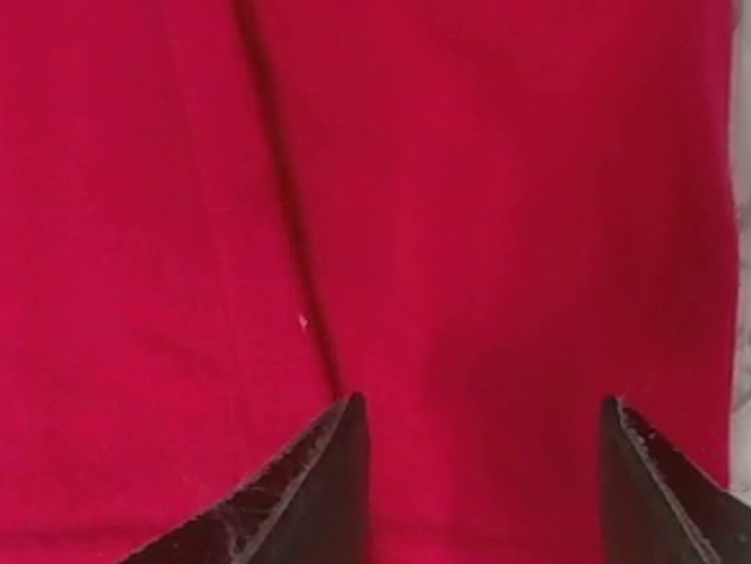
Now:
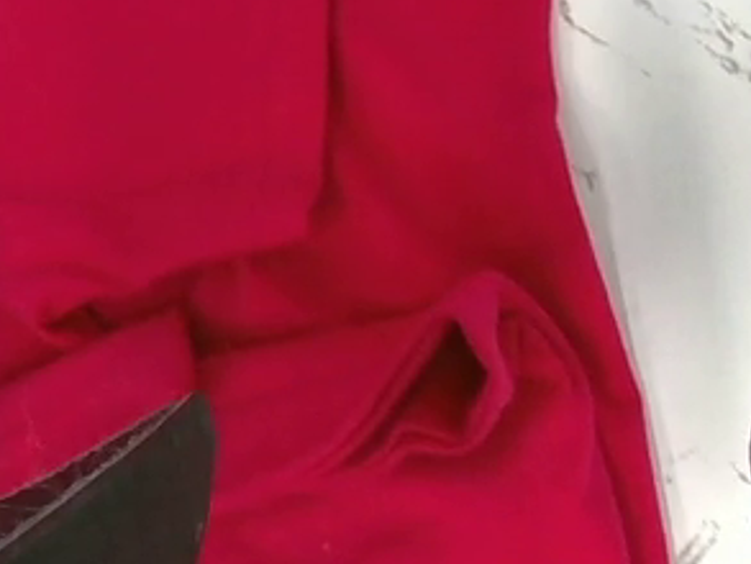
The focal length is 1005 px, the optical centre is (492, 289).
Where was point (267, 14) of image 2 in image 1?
out of view
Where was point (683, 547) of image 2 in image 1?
out of view
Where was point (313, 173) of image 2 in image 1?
out of view
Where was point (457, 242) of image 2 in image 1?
out of view
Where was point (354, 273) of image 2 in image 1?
out of view
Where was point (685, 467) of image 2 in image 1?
out of view
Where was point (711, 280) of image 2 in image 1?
out of view
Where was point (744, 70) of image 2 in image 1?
out of view
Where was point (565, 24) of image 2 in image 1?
out of view
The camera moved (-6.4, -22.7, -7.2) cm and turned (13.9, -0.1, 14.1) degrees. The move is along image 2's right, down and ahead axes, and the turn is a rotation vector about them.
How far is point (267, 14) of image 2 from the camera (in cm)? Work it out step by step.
Match in image 1: out of view, so can't triangulate
Estimated depth ~ 22.9 cm
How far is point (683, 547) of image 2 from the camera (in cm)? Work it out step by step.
Match in image 1: out of view, so can't triangulate
Estimated depth ~ 23.5 cm
